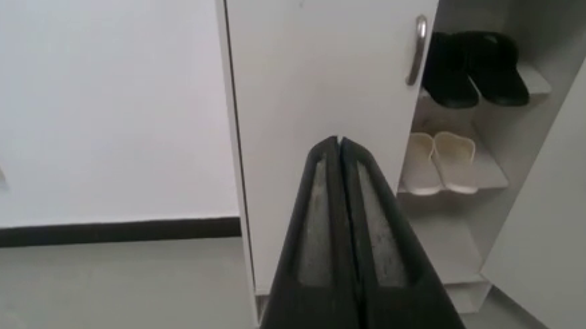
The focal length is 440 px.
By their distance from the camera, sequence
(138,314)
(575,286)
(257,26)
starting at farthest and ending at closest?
(138,314)
(575,286)
(257,26)

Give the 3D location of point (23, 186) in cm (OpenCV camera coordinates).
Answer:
(-59.7, 4.9, 98.3)

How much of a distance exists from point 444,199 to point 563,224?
1.173ft

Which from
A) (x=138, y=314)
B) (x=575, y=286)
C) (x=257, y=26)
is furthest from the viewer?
(x=138, y=314)

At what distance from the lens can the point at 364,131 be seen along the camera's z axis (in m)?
0.592

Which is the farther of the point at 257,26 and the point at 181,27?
the point at 181,27

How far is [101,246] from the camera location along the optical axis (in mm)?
1096

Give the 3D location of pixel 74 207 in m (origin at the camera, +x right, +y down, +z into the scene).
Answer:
(-0.511, 0.102, 1.035)

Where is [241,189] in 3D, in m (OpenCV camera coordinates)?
(-0.073, 0.035, 0.628)

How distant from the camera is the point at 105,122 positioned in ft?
2.909

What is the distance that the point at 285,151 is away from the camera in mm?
599

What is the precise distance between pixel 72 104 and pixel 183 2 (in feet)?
1.019

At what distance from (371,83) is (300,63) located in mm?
95

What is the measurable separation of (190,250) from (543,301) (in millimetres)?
771

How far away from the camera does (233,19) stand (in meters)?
0.467

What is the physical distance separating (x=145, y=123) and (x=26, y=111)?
8.75 inches

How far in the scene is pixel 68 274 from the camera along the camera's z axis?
1041 mm

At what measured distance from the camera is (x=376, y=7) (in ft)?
1.569

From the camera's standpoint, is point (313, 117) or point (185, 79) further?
point (185, 79)

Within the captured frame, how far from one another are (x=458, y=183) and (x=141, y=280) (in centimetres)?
73.9

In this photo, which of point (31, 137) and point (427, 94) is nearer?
point (427, 94)

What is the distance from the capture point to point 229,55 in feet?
1.603

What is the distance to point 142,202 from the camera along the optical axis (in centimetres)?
104.0
